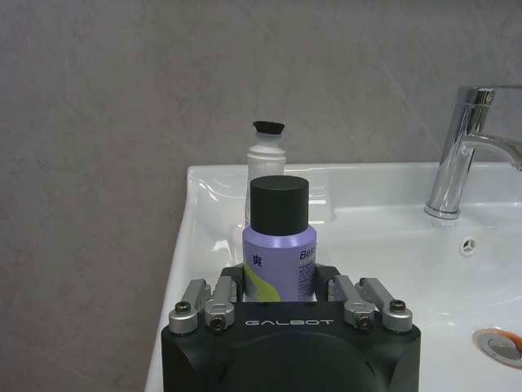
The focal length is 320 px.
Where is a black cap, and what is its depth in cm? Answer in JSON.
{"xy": [263, 126], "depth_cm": 31.6}
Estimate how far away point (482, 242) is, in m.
0.460
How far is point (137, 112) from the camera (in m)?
0.451
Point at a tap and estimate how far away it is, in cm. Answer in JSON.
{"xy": [465, 138], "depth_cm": 44.5}
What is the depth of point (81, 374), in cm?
57.2
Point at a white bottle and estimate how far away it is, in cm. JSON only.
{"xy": [265, 157], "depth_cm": 31.7}
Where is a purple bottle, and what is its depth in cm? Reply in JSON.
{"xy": [280, 240], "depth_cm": 19.7}
